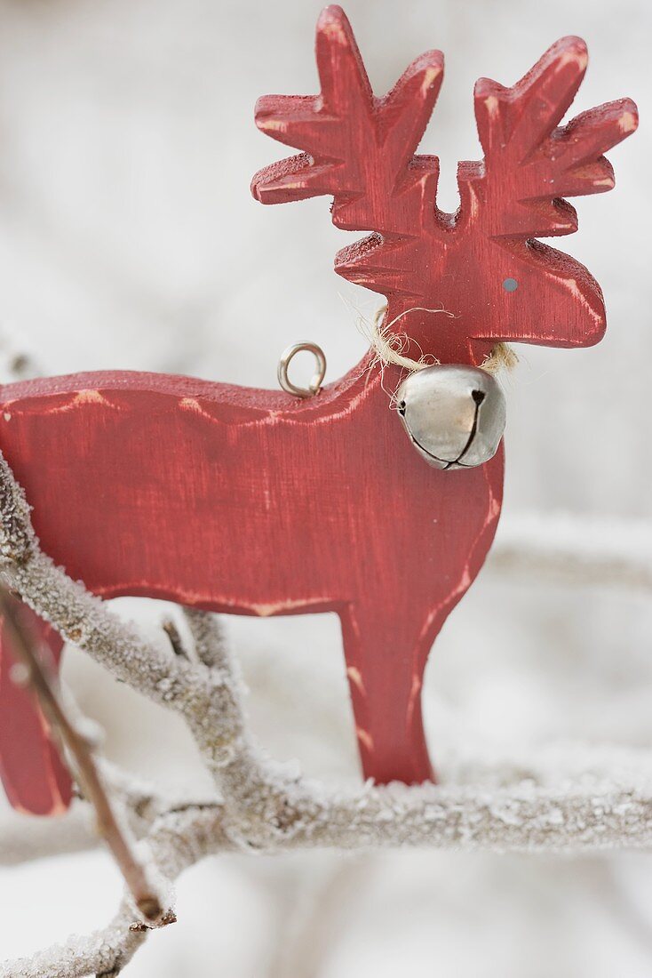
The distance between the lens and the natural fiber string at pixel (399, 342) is 8.7 in.
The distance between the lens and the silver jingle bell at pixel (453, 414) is 8.3 in.
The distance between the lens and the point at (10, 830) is 10.6 in.
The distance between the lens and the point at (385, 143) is 8.1 in.
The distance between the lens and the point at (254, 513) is 9.1 in.
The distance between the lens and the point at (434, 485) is 9.0 in.
